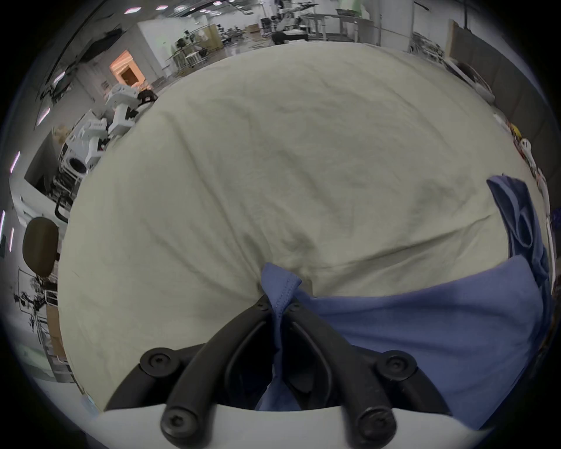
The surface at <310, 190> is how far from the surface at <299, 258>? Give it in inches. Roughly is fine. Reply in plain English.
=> approx 2 inches
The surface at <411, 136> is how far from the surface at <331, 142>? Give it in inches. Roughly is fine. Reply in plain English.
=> approx 3 inches
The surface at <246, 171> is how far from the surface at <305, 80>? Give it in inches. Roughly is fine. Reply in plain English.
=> approx 7 inches
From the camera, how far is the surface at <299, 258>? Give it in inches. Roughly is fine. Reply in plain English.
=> The surface at <299, 258> sits about 4 inches away.
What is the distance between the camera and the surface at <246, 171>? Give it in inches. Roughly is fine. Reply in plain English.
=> The depth is 5 inches.
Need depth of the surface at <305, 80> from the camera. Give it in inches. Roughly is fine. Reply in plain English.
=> Roughly 7 inches.
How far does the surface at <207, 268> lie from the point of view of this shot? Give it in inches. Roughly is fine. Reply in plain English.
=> 4 inches.
